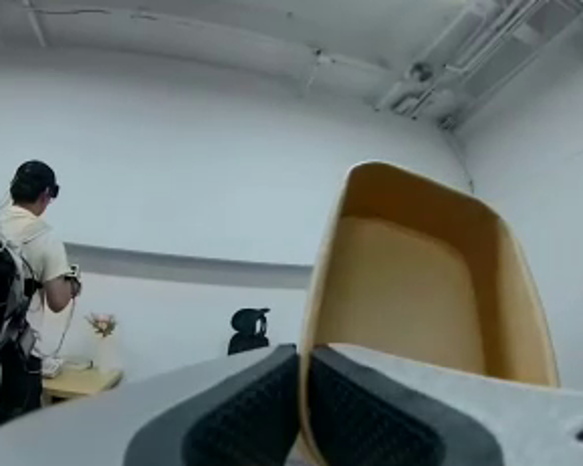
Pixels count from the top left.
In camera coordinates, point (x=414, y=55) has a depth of 2.38 m.
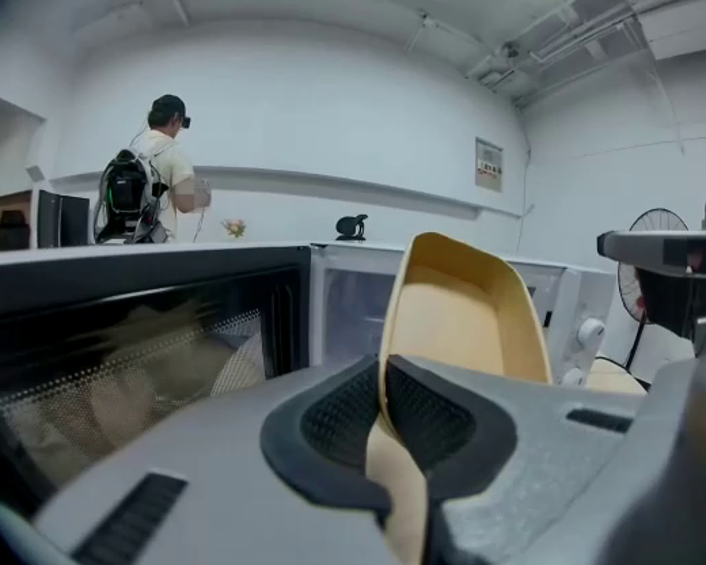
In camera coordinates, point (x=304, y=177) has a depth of 1.55 m.
